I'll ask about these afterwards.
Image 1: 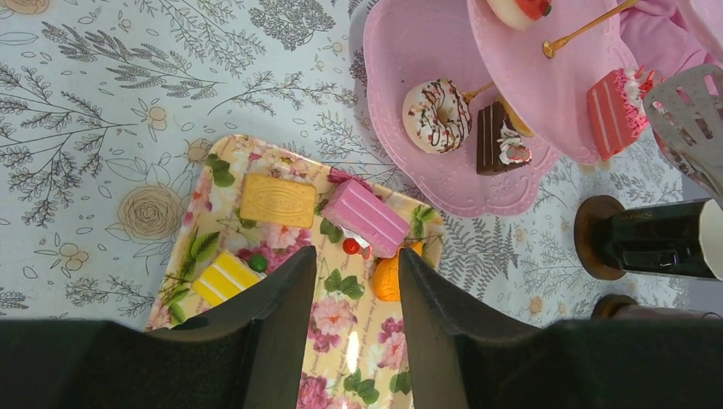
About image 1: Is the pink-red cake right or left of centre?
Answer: Right
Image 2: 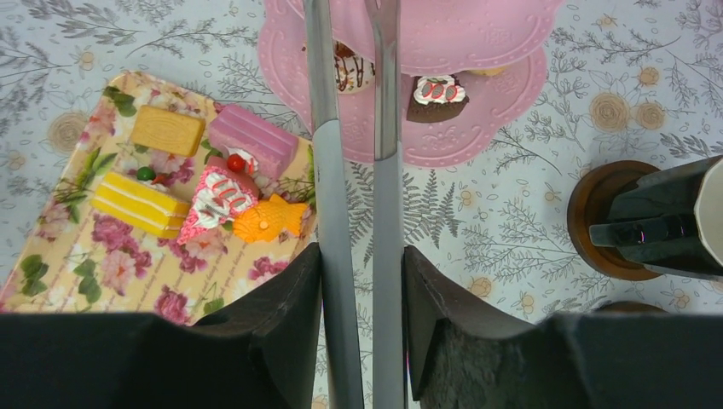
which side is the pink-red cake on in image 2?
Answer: Left
